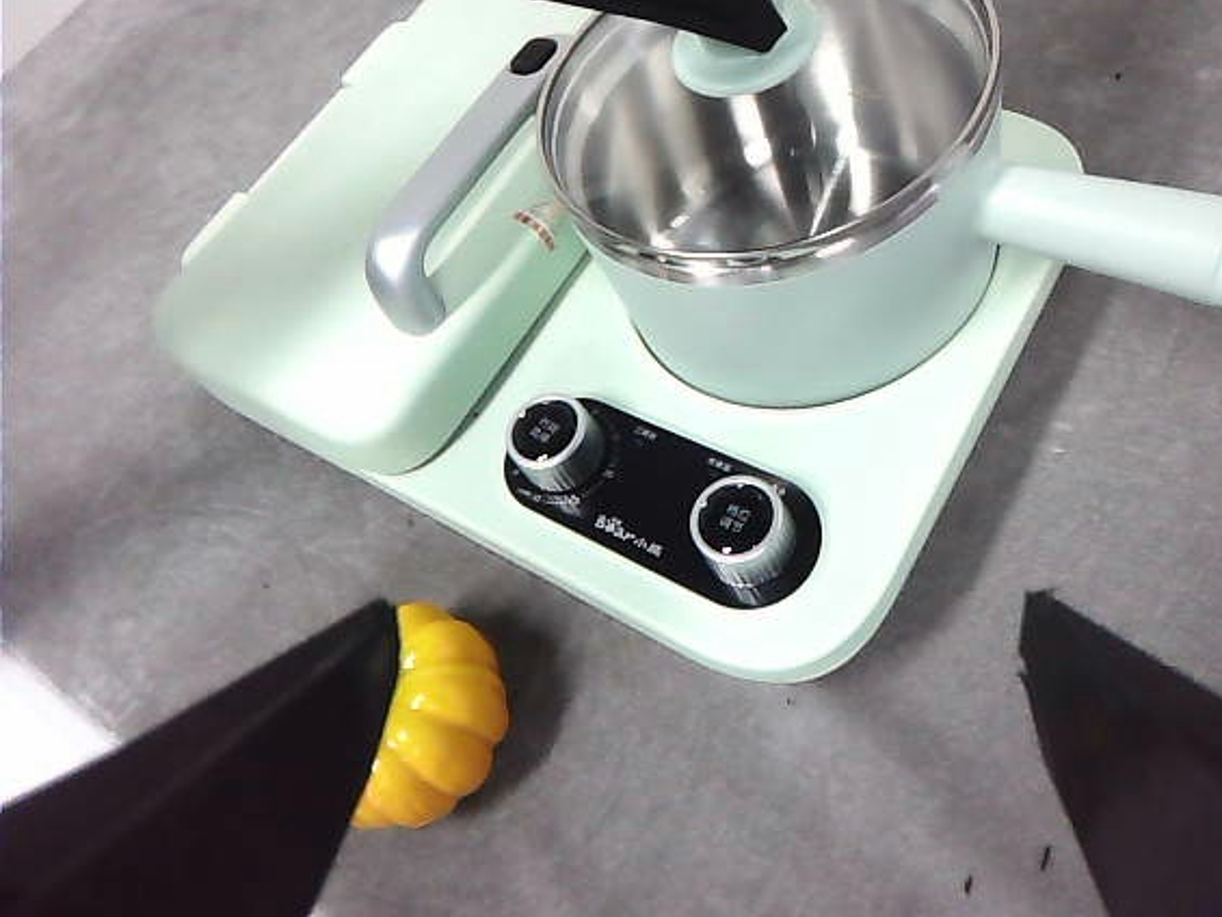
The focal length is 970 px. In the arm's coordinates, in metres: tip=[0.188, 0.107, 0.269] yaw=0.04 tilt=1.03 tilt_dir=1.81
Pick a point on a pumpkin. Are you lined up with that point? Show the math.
Pumpkin: pixel (431, 712)
Where the gripper would land if it went straight down: below the picture
Error right in the picture: about -0.164 m
Error up in the picture: about 0.064 m
Picture right, in the arm's axes = (cos(yaw), sin(yaw)) = (cos(0.04), sin(0.04)) = (0.999, 0.040)
Picture up, in the arm's axes = (-sin(yaw), cos(yaw)) = (-0.040, 0.999)
Move = error right * picture right + error up * picture up = -0.164 * (0.999, 0.040) + 0.064 * (-0.040, 0.999) = (-0.166, 0.057) m
Goal = tip + move = (0.188, 0.107) + (-0.166, 0.057) = (0.022, 0.164) m
Length of the move = sqrt((-0.166)^2 + 0.057^2) = 0.176 m
Lined up (within 0.02 m)? 0.176 >= 0.02, so no
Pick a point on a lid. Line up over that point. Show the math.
Lid: pixel (866, 74)
Where the gripper would land if it went straight down: below the picture
Error right in the picture: about 0.022 m
Error up in the picture: about 0.237 m
Picture right, in the arm's axes = (cos(yaw), sin(yaw)) = (cos(0.04), sin(0.04)) = (0.999, 0.040)
Picture up, in the arm's axes = (-sin(yaw), cos(yaw)) = (-0.040, 0.999)
Move = error right * picture right + error up * picture up = 0.022 * (0.999, 0.040) + 0.237 * (-0.040, 0.999) = (0.012, 0.238) m
Goal = tip + move = (0.188, 0.107) + (0.012, 0.238) = (0.200, 0.345) m
Length of the move = sqrt(0.012^2 + 0.238^2) = 0.238 m
Lined up before the move (within 0.02 m)? 0.238 >= 0.02, so no
